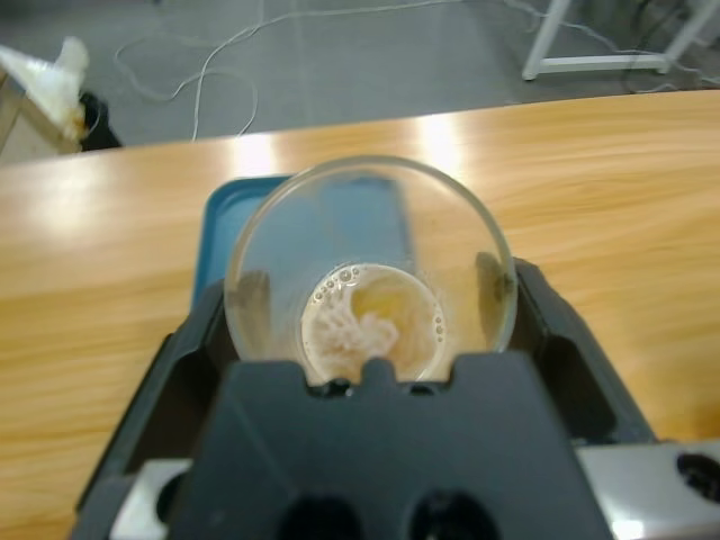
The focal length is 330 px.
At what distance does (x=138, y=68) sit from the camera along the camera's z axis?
1.429m

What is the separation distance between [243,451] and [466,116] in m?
0.393

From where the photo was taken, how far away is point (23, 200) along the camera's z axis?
0.308m

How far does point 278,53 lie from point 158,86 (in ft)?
1.720

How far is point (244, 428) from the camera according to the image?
49 millimetres

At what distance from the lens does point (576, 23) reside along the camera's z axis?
156.5cm

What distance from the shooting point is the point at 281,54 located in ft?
4.797

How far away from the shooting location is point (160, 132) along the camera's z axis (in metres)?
1.265

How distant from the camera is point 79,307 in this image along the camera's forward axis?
0.861 ft

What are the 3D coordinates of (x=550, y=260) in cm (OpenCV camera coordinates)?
(15.4, -2.6, 28.0)

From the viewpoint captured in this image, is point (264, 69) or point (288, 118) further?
point (264, 69)

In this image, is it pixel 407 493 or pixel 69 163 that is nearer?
pixel 407 493

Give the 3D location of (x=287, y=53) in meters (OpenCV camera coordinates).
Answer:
(-0.353, -1.048, 1.462)

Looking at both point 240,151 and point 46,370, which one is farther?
point 240,151

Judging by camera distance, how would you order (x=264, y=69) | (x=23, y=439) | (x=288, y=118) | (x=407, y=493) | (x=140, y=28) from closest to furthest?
(x=407, y=493) < (x=23, y=439) < (x=288, y=118) < (x=264, y=69) < (x=140, y=28)

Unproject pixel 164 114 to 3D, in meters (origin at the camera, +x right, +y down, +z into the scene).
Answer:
(-0.799, -0.699, 1.307)

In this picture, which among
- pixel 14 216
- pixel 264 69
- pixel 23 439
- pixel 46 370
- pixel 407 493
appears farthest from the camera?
pixel 264 69

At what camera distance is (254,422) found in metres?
0.049

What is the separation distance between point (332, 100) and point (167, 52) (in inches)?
32.69

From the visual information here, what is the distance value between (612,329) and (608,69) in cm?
174.1

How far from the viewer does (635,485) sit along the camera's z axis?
0.045 meters

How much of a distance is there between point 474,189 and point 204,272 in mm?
250

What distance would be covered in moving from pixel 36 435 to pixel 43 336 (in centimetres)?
7.5
